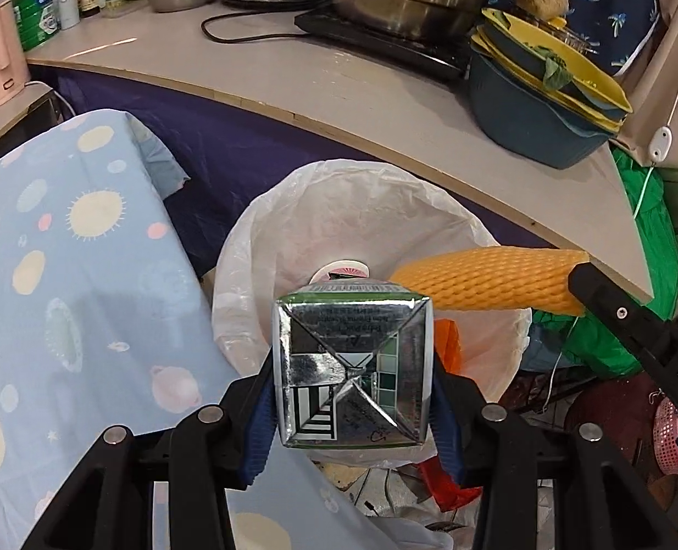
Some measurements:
<question>the depth at the white plastic bag at (294, 212)?</question>
<answer>298 mm</answer>
<question>the depth at the spot at pixel (242, 281)?</question>
<answer>211 mm</answer>
<question>the depth at the grey tabletop at (349, 91)?</question>
<answer>375 mm</answer>
<question>the depth at the spot at pixel (432, 74)?</question>
<answer>431 mm</answer>
<question>the depth at the spot at pixel (439, 230)?</question>
<answer>332 mm</answer>
<question>the depth at the spot at pixel (115, 345)?</question>
<answer>214 mm</answer>
<question>Okay, the spot at pixel (208, 341) versus the spot at pixel (205, 237): which one's closer to the camera?</question>
<answer>the spot at pixel (208, 341)</answer>
